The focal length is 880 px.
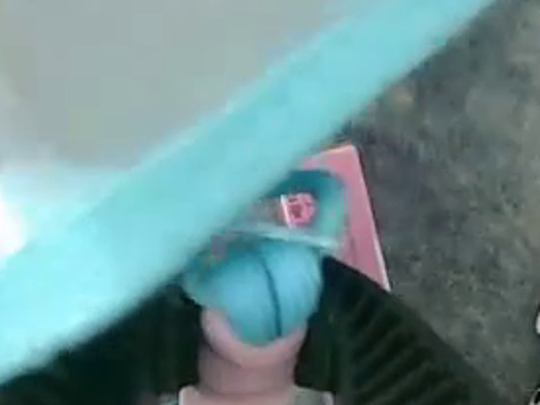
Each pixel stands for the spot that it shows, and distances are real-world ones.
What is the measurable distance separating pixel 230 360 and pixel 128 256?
0.035 metres

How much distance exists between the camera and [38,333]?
0.094m

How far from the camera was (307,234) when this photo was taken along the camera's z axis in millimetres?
126

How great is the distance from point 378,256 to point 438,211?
0.022 m

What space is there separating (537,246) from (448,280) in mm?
19

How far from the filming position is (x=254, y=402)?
13.0 centimetres

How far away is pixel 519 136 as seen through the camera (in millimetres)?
173

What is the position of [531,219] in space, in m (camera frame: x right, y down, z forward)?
(0.052, 0.003, 0.175)

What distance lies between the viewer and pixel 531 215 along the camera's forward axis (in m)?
0.175

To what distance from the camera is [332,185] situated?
0.133 metres

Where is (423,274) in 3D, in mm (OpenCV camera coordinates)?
(30, 14, 174)

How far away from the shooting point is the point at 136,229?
94 millimetres

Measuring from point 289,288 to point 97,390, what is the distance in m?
0.029

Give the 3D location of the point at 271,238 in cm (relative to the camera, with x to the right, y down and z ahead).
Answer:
(0.0, 0.5, 12.4)

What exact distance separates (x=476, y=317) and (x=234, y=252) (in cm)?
7.3

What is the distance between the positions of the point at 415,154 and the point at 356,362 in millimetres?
70

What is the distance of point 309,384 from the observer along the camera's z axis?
127 mm

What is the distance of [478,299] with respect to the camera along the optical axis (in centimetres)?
17.6
